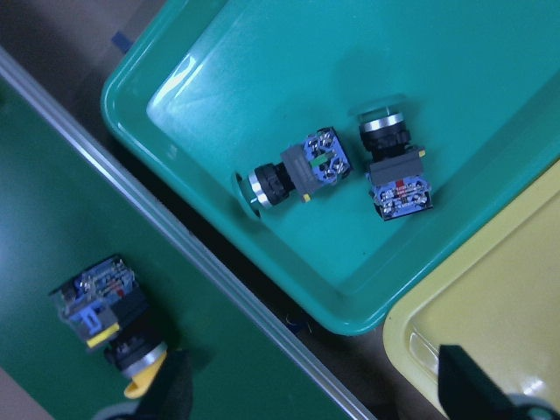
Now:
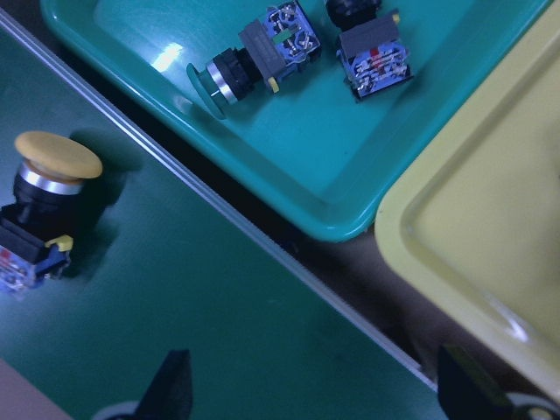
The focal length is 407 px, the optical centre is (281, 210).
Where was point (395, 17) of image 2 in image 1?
[421, 153]
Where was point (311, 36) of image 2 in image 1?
[345, 162]
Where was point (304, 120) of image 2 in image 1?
[329, 221]
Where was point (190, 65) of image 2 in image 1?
[234, 174]
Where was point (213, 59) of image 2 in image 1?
[255, 171]
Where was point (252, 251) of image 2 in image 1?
[278, 357]
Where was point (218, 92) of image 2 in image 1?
[255, 200]
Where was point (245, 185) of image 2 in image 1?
[272, 280]
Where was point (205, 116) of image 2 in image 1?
[241, 210]
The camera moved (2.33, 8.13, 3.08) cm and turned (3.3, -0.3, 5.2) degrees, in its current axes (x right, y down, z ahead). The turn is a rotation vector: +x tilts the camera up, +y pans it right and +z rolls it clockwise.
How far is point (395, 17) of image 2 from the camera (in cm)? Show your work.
Same point in image 1: (421, 153)
Lens distortion: small
Corrected for the turn = (421, 153) rotated by (-3.3, 0.3, -5.2) degrees = (418, 164)
Disparity in y = 164 - 17 = 147 px
Pixels from centre = 164 - 210 = -46 px
Depth = (focal length * move down - pixels from centre * move ahead) / disparity = (407 * 8.13 - (-46) * 3.08) / 147 = (3308.91 - (-141.68)) / 147 = 3450.59 / 147 = 23.5 cm
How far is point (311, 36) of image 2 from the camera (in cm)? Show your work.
Same point in image 1: (345, 162)
Lens distortion: small
Corrected for the turn = (345, 162) rotated by (-3.3, 0.3, -5.2) degrees = (343, 180)
Disparity in y = 180 - 36 = 144 px
Pixels from centre = 180 - 210 = -30 px
Depth = (focal length * move down - pixels from centre * move ahead) / disparity = (407 * 8.13 - (-30) * 3.08) / 144 = (3308.91 - (-92.4)) / 144 = 3401.31 / 144 = 23.6 cm
